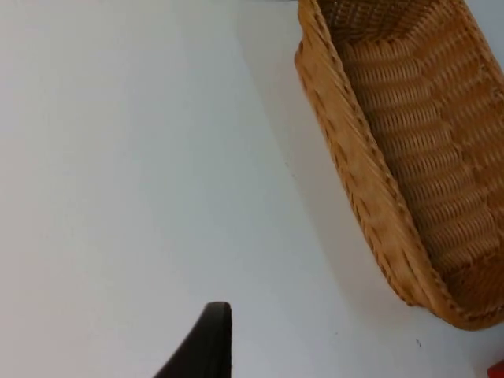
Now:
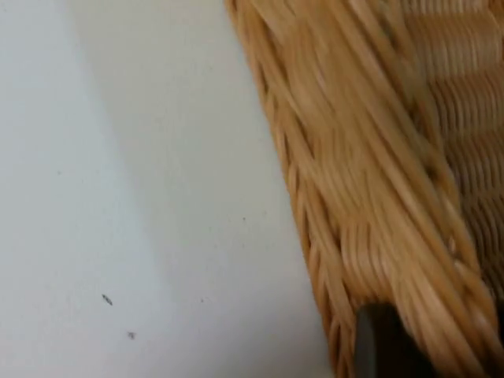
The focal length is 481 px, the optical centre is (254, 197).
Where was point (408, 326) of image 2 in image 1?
moved
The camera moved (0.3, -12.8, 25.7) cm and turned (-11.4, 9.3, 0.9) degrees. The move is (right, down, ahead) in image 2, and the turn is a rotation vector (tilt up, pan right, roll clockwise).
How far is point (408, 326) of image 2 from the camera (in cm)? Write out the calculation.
Match in image 1: it moved, so can't triangulate
Depth ≈ 10.2 cm
